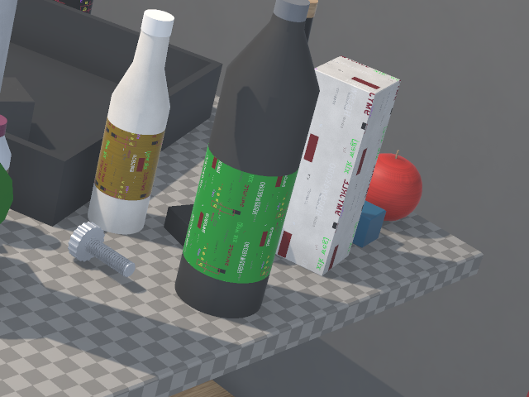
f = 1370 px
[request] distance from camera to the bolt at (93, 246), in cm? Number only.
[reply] 133
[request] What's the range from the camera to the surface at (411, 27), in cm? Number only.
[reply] 196
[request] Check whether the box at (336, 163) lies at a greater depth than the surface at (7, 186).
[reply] Yes
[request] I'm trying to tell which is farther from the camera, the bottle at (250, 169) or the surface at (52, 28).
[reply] surface at (52, 28)
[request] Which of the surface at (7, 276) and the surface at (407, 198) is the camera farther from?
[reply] surface at (407, 198)
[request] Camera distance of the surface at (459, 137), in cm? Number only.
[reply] 194
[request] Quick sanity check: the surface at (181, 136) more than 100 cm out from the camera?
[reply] Yes
